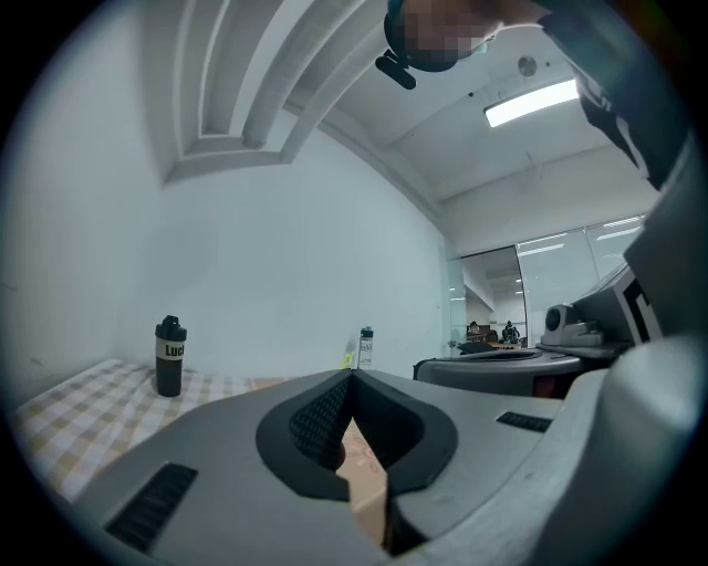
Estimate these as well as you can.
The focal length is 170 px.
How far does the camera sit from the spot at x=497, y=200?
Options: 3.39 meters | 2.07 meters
2.07 meters
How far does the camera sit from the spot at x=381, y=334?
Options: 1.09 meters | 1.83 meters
1.09 meters
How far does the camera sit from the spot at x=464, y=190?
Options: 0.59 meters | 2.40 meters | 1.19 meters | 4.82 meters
2.40 meters
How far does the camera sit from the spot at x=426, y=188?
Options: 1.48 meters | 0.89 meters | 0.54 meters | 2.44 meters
2.44 meters
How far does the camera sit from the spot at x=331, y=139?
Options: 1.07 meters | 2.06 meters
1.07 meters
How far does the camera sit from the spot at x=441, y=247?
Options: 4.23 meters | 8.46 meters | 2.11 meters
2.11 meters
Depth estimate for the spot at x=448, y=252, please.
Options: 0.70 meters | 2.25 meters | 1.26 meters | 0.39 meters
2.25 meters
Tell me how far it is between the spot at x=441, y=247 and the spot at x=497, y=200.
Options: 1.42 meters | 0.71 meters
1.42 meters
